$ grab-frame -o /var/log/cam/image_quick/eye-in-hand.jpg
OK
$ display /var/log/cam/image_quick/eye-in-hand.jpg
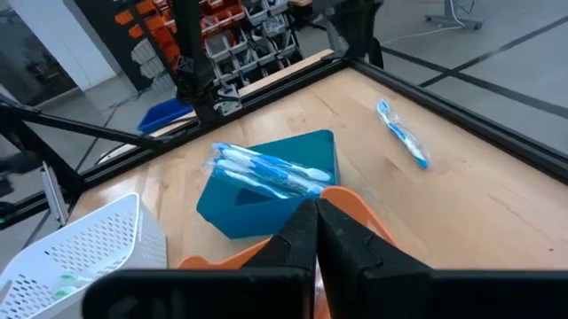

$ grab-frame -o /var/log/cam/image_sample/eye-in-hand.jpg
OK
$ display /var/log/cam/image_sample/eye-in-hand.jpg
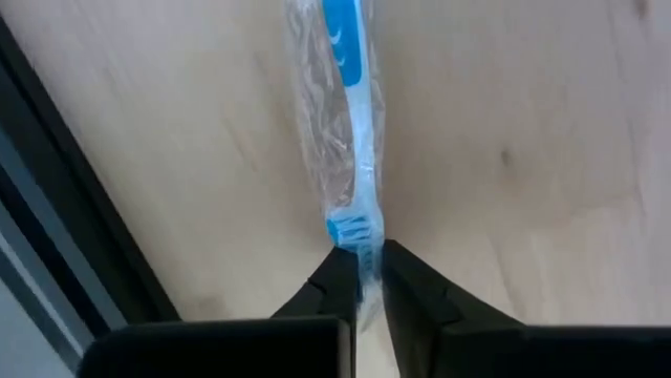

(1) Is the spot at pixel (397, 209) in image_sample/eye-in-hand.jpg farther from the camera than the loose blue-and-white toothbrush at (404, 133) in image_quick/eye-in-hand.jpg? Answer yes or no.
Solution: no
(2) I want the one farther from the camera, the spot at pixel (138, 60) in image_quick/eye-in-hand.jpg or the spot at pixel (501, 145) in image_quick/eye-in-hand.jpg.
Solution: spot at pixel (138, 60) in image_quick/eye-in-hand.jpg
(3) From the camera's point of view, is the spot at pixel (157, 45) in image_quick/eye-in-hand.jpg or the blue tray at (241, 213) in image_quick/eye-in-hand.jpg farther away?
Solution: spot at pixel (157, 45) in image_quick/eye-in-hand.jpg
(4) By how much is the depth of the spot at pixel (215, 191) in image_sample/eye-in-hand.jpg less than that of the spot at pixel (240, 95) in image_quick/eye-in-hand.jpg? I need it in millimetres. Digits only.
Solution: 684
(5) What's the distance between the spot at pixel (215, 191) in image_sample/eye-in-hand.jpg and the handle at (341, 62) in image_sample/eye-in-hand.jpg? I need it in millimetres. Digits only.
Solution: 56
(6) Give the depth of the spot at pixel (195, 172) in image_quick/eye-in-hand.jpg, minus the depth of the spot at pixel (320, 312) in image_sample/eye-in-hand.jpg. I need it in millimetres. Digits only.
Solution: 515
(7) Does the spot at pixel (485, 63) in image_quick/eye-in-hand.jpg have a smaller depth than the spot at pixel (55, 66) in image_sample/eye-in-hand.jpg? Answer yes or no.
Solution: no
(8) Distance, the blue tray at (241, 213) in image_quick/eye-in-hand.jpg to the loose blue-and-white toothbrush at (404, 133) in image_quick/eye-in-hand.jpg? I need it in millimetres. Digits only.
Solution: 271
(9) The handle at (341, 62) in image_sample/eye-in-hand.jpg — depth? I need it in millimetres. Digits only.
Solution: 88
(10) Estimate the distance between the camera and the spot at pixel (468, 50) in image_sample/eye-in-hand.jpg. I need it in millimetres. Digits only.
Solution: 95
